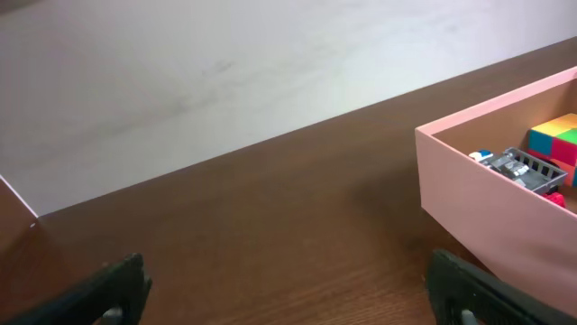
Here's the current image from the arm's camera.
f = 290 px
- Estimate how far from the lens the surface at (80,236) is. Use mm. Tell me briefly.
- About 513 mm from the camera.
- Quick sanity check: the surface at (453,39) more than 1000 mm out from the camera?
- no
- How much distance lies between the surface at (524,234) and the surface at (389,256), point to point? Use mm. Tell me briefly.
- Roughly 119 mm in a straight line.
